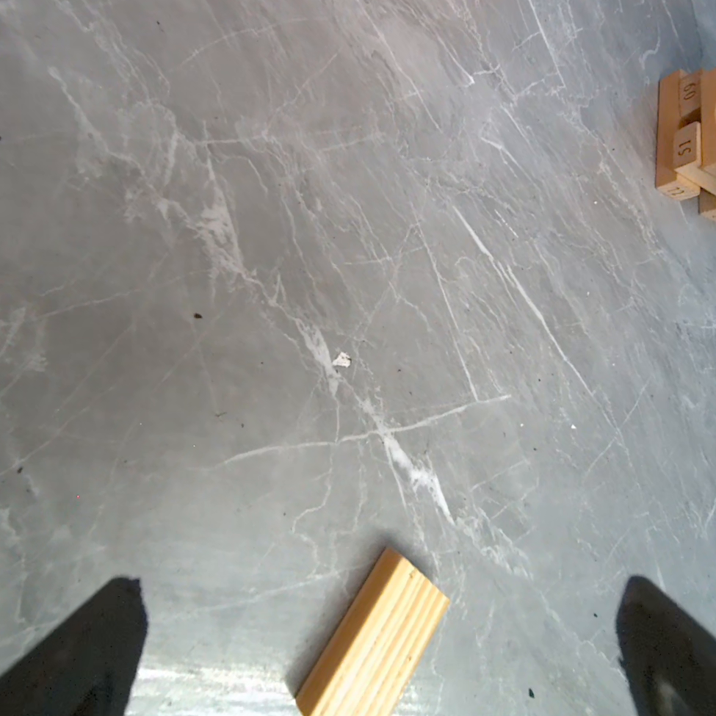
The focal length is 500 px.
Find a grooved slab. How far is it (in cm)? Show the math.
Location: (366, 664)
Opposite edges: (336, 632), (411, 675)
Apparent size = sqrt((411 - 336)^2 + (675 - 632)^2) = 86 px
True size: about 3.3 cm
Distance = focal length * true size / apparent size = 500 * 3.3 / 86 = 19.2 cm
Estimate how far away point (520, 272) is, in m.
0.256
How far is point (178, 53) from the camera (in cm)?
18.7
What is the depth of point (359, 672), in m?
0.179
